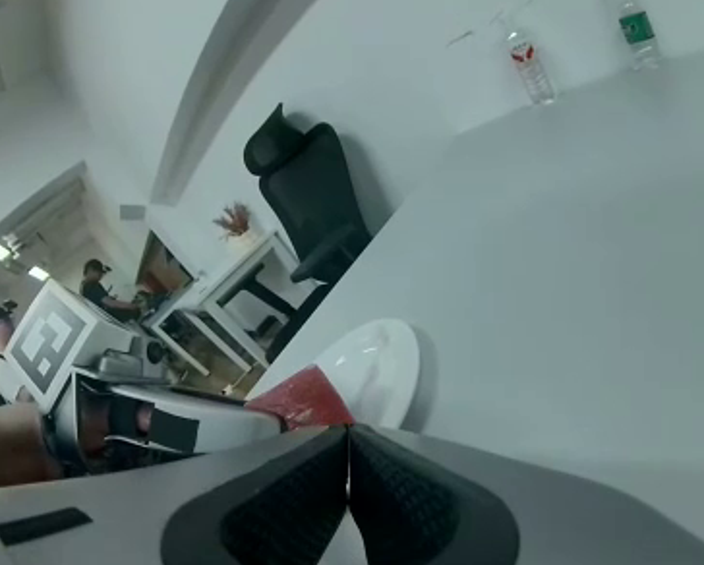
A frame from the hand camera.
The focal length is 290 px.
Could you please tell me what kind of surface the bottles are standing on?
They are standing on a plain, light-coloured tabletop.
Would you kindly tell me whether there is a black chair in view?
Yes, there is.
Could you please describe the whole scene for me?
The view is tilted and shows a pale tabletop with a white plate, a red object by the plate's edge and two clear bottles further back. Dark gripper fingers are at the bottom, with another device bearing a black-and-white square marker on the left. Beyond the table are a black office chair, a white desk with a potted plant and a person in a cap.
Does the plate at x=376, y=364 lie beyond 300 mm of the camera? Return JSON.
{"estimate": false}
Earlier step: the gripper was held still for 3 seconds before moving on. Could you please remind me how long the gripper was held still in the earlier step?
The gripper was held still for 3 seconds.
